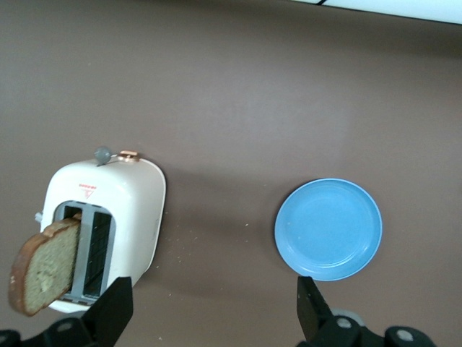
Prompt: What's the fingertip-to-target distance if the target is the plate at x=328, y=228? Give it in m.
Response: 0.420m.

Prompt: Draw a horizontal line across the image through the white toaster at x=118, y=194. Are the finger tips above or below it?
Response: Below.

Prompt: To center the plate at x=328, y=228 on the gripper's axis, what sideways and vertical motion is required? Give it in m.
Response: 0.192m right and 0.069m down.

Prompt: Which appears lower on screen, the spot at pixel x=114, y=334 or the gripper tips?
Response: The spot at pixel x=114, y=334.

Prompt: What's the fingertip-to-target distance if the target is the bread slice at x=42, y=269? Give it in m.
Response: 0.285m.

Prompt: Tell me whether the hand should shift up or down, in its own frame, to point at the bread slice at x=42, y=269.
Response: Down.

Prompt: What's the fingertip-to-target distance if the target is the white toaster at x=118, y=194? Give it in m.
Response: 0.258m.

